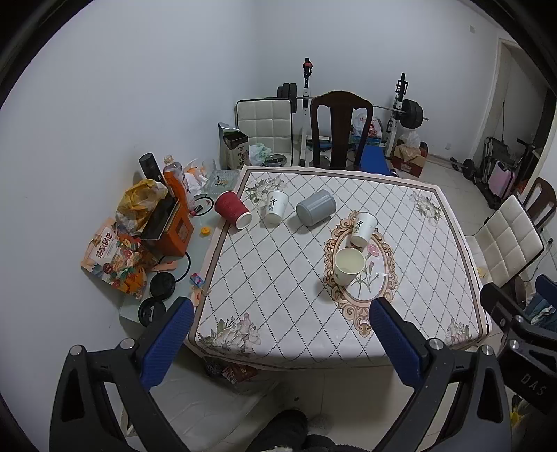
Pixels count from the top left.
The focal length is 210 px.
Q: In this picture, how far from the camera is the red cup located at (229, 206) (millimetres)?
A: 641 millimetres
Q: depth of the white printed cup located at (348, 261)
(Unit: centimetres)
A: 48.7 centimetres
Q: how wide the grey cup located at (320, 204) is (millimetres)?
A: 80 millimetres
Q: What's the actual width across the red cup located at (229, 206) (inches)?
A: 2.8 inches
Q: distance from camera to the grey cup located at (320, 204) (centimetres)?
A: 62.6 centimetres
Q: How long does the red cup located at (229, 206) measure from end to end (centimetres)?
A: 13.2 centimetres
